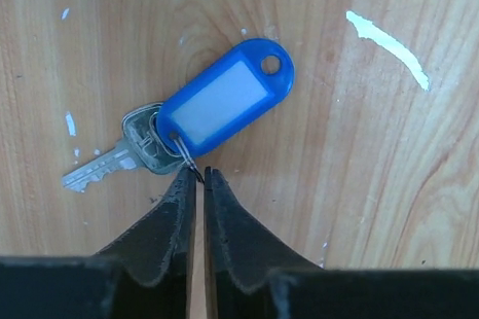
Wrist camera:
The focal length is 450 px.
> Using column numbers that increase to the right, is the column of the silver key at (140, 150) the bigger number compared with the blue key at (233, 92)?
No.
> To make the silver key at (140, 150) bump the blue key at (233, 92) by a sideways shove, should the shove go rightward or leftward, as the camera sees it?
Rightward.
